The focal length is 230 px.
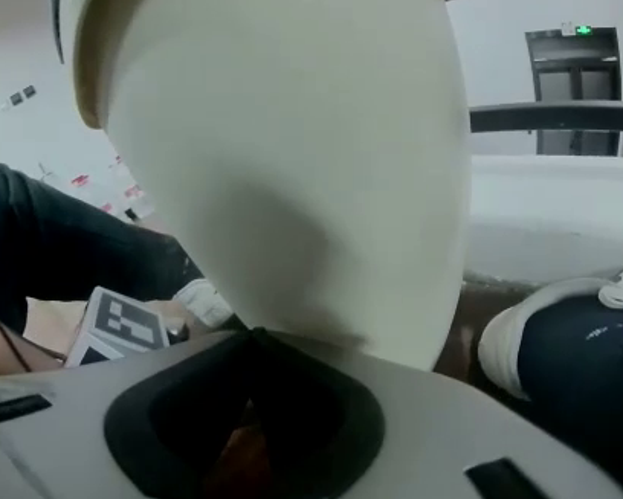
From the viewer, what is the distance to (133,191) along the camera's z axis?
1658 mm

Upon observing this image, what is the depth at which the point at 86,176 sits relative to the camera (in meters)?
1.360

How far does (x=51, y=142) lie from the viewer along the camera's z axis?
105.9 cm

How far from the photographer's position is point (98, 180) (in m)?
1.459

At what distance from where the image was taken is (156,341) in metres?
0.120

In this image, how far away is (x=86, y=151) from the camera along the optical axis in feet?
4.330

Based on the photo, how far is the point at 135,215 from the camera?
176.6cm
